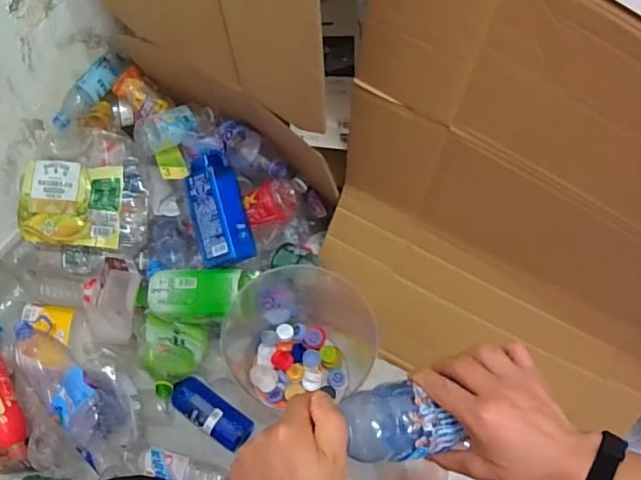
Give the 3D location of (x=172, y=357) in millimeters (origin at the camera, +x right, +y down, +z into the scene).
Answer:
(-247, 194, 850)

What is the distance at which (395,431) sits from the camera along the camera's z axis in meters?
0.397

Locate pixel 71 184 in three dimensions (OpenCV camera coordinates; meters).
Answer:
(-0.414, -0.084, 0.814)

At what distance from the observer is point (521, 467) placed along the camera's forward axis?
353 millimetres

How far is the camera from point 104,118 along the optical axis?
0.862 metres

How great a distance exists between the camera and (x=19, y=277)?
3.219ft

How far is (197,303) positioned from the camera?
2.733 ft

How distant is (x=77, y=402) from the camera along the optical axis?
0.730 metres

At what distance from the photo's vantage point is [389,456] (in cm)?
40.5

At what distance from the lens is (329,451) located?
0.358 m

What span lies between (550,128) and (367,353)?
42.5 cm

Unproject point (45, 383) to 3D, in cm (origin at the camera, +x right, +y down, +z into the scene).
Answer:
(-46.1, 23.9, 78.2)

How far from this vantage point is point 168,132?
847 millimetres

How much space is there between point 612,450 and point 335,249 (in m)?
0.642

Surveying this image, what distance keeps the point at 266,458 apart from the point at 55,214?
0.634 metres

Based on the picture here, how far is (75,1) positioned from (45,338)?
1.810ft
